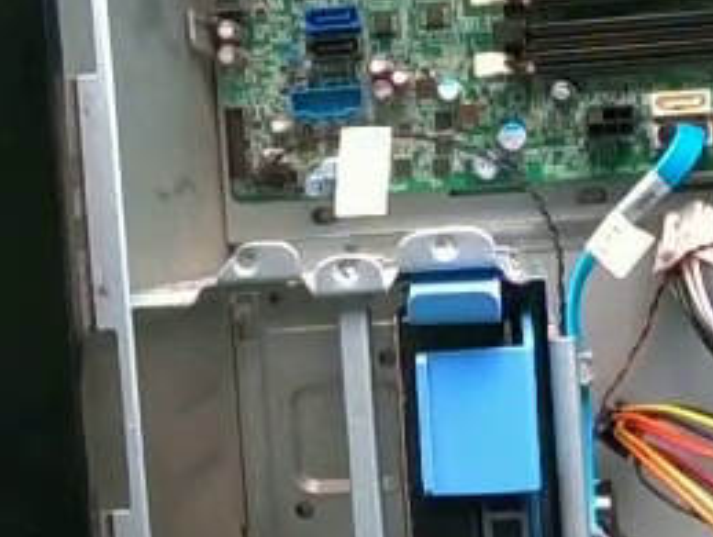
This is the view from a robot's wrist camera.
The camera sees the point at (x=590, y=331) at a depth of 33.9 cm.
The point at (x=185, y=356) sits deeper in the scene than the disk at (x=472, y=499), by 10.6 cm.
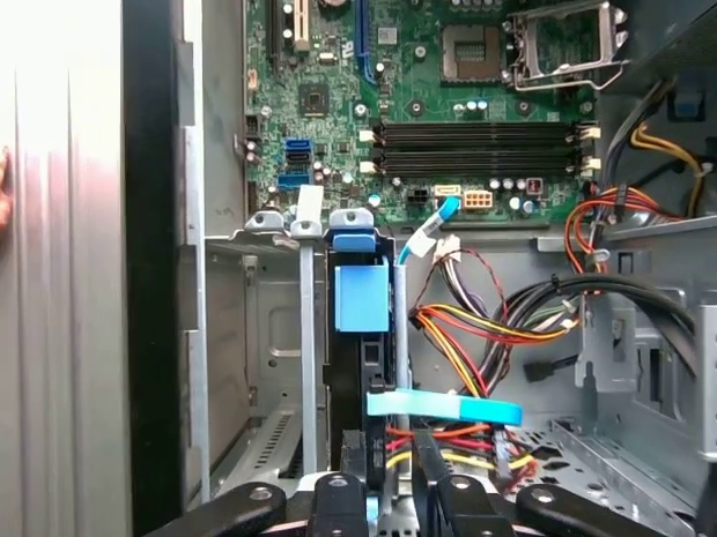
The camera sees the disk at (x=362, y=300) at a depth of 18.0 cm.
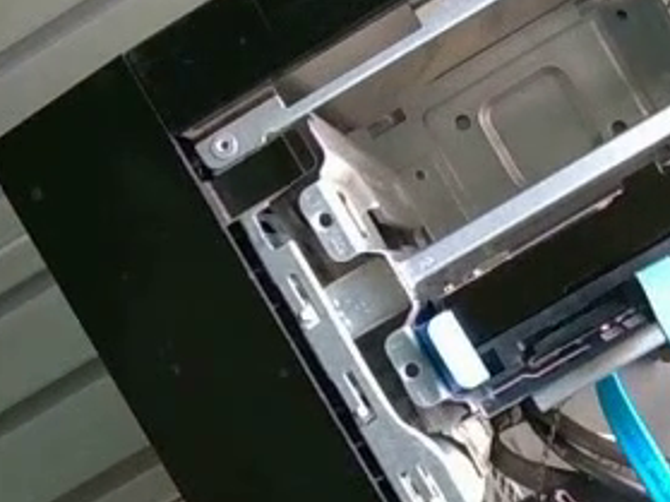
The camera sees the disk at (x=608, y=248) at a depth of 19.5 cm.
